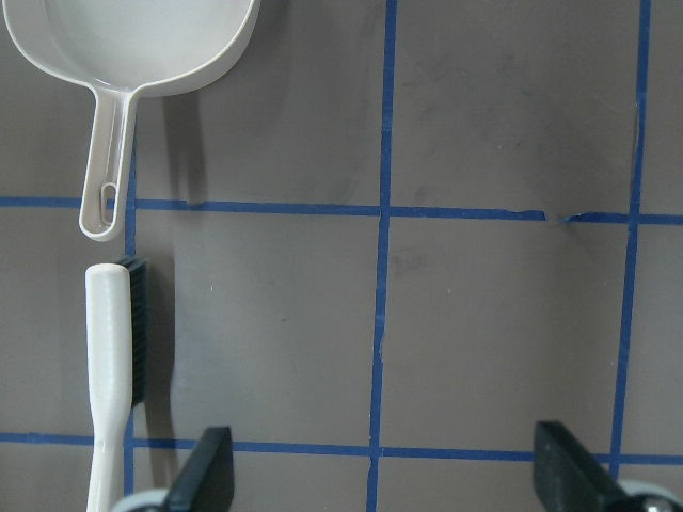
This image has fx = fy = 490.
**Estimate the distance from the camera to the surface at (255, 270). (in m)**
About 0.477 m

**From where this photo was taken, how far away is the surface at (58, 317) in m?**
About 0.484 m

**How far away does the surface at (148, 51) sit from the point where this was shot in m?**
About 0.464 m

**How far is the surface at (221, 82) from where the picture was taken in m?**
About 0.465 m

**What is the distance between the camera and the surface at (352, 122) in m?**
About 0.465 m

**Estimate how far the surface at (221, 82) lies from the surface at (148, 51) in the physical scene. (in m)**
About 0.074 m

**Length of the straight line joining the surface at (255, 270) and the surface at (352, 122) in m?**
About 0.169 m

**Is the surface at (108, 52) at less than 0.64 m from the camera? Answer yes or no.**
Yes

